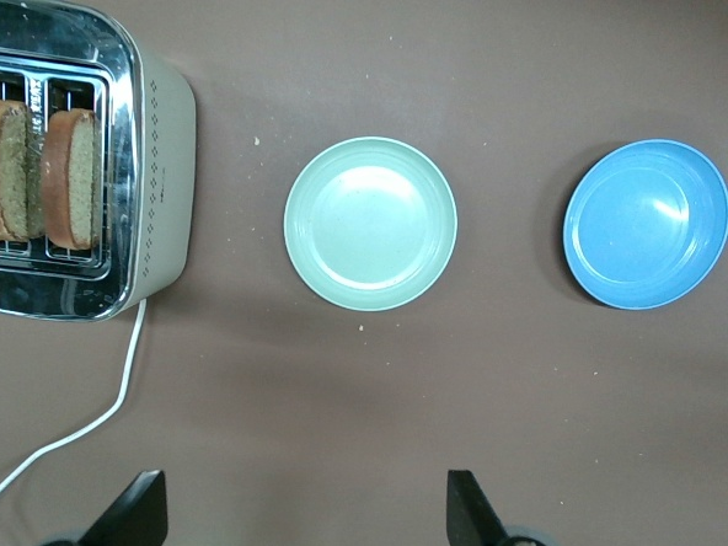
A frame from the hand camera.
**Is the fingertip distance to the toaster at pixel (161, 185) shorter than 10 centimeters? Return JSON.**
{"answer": false}

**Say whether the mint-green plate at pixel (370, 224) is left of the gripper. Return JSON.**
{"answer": false}

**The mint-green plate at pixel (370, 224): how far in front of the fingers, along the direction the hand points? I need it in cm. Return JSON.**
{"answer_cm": 41.0}

